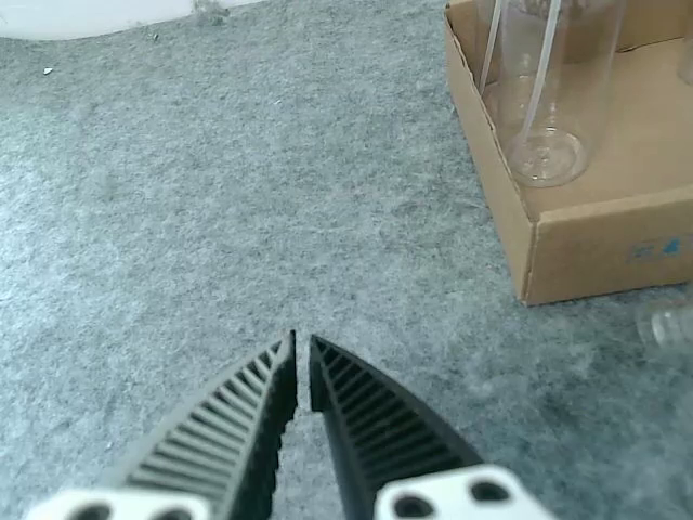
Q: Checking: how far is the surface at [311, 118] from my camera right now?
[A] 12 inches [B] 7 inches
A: A
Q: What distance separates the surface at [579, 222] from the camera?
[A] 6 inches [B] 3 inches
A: A
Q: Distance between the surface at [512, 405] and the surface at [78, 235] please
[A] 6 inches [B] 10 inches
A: B
